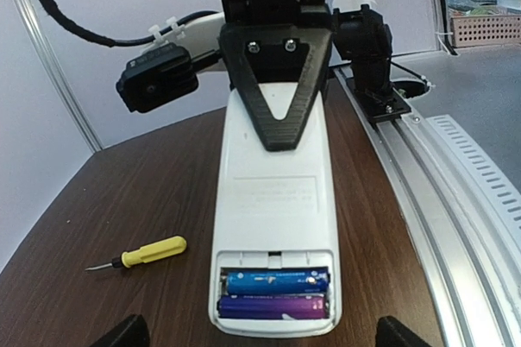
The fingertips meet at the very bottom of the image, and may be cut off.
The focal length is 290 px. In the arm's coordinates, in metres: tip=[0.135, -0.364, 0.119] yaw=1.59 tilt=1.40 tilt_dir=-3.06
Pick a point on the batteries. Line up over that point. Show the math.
Batteries: at (275, 293)
Spot straight below the gripper: below the image
Offset right in the image: about 0.004 m
Offset up in the image: about 0.020 m
Image right, in the arm's axes = (cos(yaw), sin(yaw)) = (cos(1.59), sin(1.59)) = (-0.019, 1.000)
Image up, in the arm's axes = (-sin(yaw), cos(yaw)) = (-1.000, -0.019)
Move = offset right * image right + offset up * image up = 0.004 * (-0.019, 1.000) + 0.020 * (-1.000, -0.019) = (-0.020, 0.004) m
Goal = tip + move = (0.135, -0.364) + (-0.020, 0.004) = (0.115, -0.360) m
Length of the move = sqrt((-0.020)^2 + 0.004^2) = 0.02040 m
Lined up before the move (within 0.02 m)? 0.02040 >= 0.02, so no
